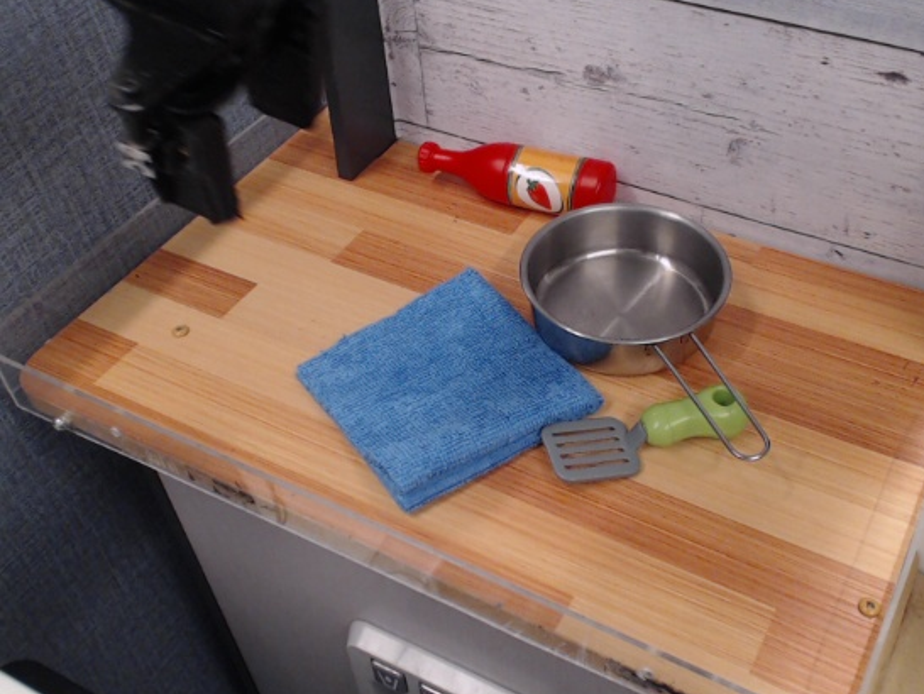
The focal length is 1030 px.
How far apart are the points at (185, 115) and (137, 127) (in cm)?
1.6
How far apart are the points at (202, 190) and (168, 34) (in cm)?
4.8
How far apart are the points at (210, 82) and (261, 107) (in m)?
0.061
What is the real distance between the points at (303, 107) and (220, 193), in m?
0.058
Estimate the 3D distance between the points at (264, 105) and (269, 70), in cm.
1.9
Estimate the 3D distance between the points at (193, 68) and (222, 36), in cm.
1.4
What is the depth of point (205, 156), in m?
0.320
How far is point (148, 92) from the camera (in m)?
0.298
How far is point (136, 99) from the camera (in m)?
0.295
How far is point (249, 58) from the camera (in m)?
0.340
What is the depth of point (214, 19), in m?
0.306
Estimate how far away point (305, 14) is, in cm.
35.1
